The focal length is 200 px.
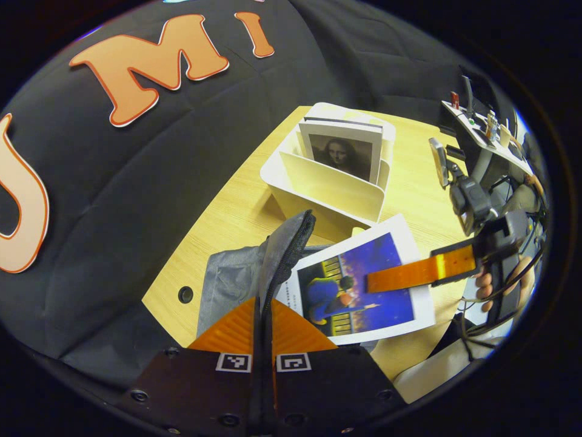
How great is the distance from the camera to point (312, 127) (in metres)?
0.345

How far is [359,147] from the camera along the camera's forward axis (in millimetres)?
339

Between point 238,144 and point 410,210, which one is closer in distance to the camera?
point 410,210

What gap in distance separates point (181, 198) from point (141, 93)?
331 mm

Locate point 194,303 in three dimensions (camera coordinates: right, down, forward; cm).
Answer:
(-23.6, 24.9, 40.2)

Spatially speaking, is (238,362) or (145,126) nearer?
(238,362)

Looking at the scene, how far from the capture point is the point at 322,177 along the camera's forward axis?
411 millimetres

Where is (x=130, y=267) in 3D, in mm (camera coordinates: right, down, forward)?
(-397, 142, 350)

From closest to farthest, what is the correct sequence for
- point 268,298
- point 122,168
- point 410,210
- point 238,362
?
point 238,362 < point 268,298 < point 122,168 < point 410,210

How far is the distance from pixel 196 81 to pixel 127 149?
0.859 feet

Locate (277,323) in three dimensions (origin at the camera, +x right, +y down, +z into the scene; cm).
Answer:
(-0.5, 7.1, 10.1)

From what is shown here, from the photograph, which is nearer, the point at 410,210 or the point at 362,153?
the point at 362,153

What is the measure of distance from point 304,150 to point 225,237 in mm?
335

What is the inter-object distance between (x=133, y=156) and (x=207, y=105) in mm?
257

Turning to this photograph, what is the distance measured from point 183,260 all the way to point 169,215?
0.153 m

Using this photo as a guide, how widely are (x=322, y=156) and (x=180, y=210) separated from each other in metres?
0.403

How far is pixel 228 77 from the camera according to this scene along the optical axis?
1.312ft

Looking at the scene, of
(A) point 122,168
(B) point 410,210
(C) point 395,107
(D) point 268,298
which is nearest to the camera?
(D) point 268,298

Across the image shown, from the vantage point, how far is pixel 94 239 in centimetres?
23.9

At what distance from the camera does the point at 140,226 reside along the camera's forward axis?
1.159 feet

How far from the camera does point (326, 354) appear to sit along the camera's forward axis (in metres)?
0.065

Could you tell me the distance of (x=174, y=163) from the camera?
390mm

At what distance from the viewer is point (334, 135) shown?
34.1 centimetres
